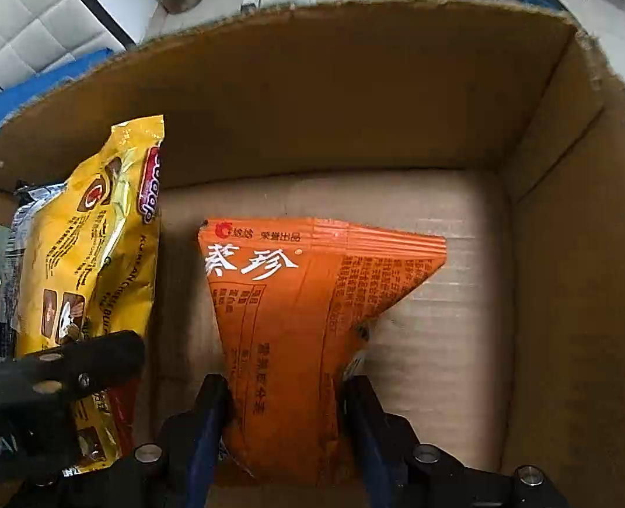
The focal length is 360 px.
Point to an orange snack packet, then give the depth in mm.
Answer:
(305, 328), 102 mm

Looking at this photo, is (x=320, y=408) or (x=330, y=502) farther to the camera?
(x=330, y=502)

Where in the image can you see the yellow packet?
[95,251]

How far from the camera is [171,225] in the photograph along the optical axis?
8.32 inches

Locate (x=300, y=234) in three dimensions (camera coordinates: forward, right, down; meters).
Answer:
(0.110, -0.004, -0.006)

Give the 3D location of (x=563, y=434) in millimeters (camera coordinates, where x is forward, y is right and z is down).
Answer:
(98, 96, 63)

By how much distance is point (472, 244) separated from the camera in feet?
0.553

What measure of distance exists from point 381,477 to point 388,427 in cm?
1.9

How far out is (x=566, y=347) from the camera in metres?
0.108

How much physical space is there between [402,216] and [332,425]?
0.116 meters

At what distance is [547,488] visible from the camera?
5.6cm

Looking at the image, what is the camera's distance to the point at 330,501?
16.0 centimetres

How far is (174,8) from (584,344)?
1.861 m

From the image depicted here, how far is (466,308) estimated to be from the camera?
16.3 centimetres

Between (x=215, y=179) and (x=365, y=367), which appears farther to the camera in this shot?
(x=215, y=179)

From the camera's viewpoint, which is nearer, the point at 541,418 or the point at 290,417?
the point at 290,417

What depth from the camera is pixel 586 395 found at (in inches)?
3.49

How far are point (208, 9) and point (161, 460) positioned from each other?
5.642ft

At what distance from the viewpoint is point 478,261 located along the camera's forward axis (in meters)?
0.166
